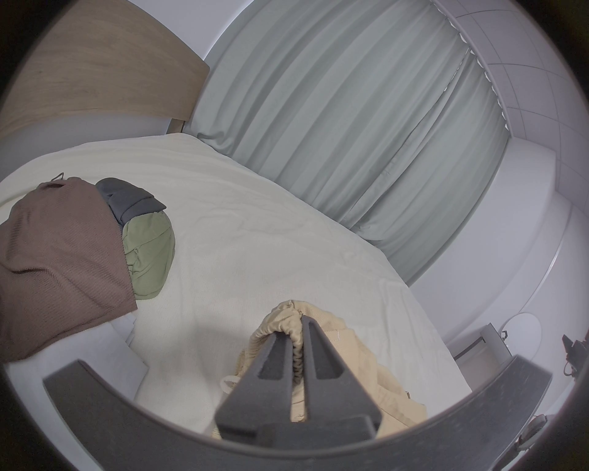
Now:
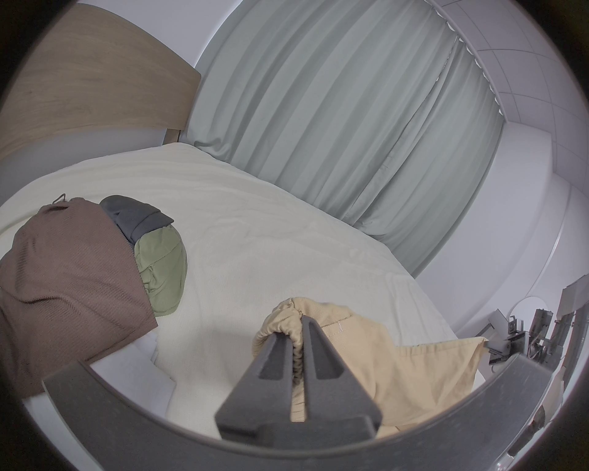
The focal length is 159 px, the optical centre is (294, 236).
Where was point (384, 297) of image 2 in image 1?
[375, 302]
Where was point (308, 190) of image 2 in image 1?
[308, 190]
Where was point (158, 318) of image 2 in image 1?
[138, 301]
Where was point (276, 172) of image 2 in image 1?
[277, 169]
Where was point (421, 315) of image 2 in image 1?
[412, 324]
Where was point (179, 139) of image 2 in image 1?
[182, 129]
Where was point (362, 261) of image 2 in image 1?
[356, 264]
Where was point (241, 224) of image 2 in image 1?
[235, 217]
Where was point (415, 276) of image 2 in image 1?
[410, 284]
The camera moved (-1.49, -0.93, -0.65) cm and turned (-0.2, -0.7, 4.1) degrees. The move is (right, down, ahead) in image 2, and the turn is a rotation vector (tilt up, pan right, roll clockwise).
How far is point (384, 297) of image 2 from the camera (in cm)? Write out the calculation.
Same point in image 1: (375, 302)
Lens distortion: too large to triangulate
Estimated depth ≈ 52.7 cm
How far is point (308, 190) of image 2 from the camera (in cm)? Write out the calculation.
Same point in image 1: (308, 190)
Lens distortion: small
Corrected for the turn = (308, 190) rotated by (0.2, 0.7, -4.1) degrees = (307, 188)
Parallax in y = 188 - 190 = -2 px, too small to triangulate
Estimated depth ≈ 117.4 cm
